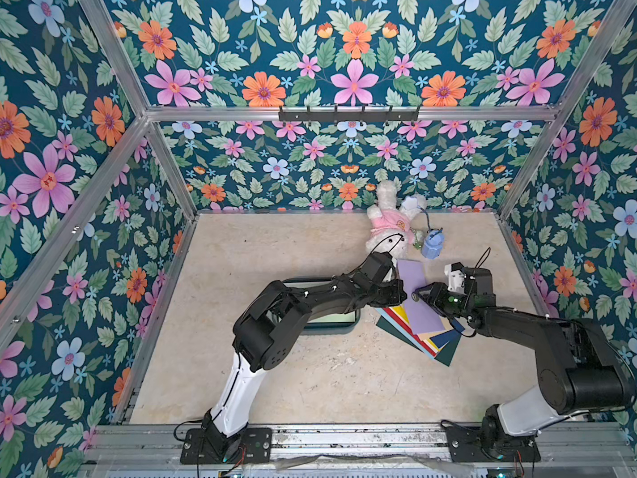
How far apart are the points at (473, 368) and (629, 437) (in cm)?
35.6
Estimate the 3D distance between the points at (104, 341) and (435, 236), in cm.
95.5
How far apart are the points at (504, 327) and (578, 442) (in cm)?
41.7
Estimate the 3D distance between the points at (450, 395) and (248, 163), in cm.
91.4
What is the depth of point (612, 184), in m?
0.80
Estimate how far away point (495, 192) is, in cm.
120.4
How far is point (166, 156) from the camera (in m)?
1.04
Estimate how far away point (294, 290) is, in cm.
59.8
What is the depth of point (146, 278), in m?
1.00
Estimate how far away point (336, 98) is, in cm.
92.8
